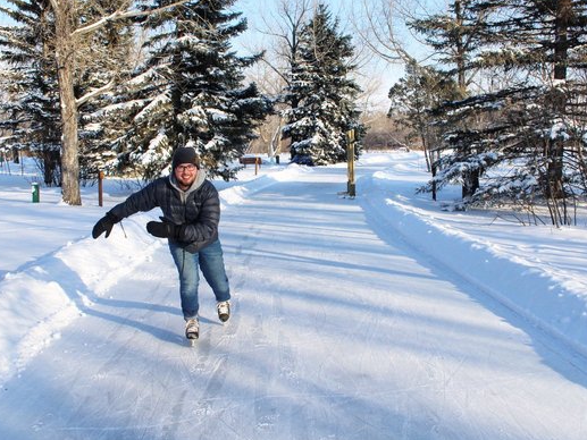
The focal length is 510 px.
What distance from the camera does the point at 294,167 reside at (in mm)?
37353

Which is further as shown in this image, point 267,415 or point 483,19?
point 483,19

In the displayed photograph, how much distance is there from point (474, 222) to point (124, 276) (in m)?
7.25

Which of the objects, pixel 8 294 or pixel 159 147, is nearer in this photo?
pixel 8 294

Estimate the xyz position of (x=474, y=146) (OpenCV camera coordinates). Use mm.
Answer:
(4461, -1815, 12494)

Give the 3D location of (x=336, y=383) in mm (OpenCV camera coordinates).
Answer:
(301, 1144, 3564)

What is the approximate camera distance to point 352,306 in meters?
5.29

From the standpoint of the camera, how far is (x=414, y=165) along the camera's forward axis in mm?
44384

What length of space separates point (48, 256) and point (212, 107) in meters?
14.5

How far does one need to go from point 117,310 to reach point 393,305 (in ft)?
9.46

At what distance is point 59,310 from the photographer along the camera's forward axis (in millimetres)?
5135

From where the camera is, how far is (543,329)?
458 cm

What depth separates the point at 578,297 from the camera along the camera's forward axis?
469 cm

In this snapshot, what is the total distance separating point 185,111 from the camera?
1974 cm

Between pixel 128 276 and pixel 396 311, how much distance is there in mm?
3607

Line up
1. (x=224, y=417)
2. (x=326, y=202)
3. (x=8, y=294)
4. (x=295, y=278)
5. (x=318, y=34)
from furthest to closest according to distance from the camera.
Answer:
(x=318, y=34)
(x=326, y=202)
(x=295, y=278)
(x=8, y=294)
(x=224, y=417)

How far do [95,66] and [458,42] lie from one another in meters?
14.0

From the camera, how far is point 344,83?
41.7 m

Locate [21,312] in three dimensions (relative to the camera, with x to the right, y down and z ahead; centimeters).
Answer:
(-256, 87, 475)

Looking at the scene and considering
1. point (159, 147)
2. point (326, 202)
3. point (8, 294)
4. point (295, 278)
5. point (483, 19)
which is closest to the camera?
point (8, 294)

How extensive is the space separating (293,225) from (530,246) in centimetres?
490

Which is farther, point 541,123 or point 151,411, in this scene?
point 541,123

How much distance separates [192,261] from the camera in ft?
14.7
